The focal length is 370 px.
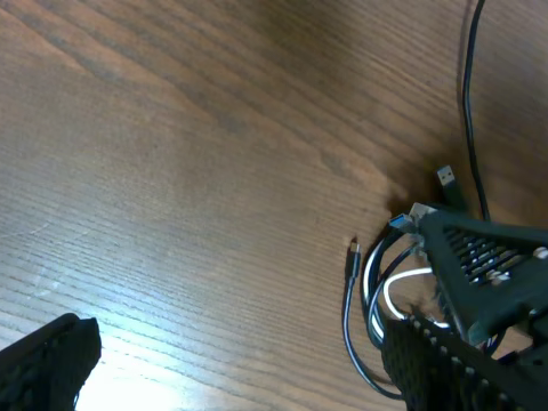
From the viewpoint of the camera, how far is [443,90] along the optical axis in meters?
0.300

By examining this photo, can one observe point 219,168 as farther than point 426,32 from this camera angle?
No

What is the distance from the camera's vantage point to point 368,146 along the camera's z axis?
283mm

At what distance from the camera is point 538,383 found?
134 mm

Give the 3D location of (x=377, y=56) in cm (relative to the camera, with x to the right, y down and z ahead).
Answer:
(7.6, -11.0, 28.0)

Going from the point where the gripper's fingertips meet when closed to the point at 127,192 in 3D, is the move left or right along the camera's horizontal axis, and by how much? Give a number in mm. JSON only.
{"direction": "left", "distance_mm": 87}

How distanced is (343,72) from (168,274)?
0.189 m

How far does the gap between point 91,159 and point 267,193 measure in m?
0.118

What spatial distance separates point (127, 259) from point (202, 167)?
7.9cm

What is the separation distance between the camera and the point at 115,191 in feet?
0.760

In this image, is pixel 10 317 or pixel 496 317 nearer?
pixel 496 317

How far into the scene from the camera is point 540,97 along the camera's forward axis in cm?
32.8

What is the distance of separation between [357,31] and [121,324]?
26.5 centimetres

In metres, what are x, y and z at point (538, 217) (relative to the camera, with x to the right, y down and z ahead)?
(0.227, 0.010, 0.337)

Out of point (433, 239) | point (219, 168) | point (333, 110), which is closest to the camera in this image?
point (433, 239)

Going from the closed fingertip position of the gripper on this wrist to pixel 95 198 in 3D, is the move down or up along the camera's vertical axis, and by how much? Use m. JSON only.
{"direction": "up", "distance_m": 0.039}

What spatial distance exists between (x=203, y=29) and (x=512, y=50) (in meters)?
0.251

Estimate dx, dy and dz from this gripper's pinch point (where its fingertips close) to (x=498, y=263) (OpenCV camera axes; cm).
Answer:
(11.3, -0.7, 8.6)

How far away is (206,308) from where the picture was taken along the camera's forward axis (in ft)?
0.836

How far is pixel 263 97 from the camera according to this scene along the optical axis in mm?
256

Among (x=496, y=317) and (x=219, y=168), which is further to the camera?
(x=219, y=168)

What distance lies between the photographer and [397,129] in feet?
0.950

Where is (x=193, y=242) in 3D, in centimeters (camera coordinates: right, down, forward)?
(-5.5, 2.5, 24.9)

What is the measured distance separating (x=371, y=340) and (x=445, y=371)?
230mm

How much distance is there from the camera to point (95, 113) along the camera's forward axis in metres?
0.225

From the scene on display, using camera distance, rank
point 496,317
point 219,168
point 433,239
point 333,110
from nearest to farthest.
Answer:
point 496,317 → point 433,239 → point 219,168 → point 333,110

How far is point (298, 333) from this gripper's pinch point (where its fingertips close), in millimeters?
194
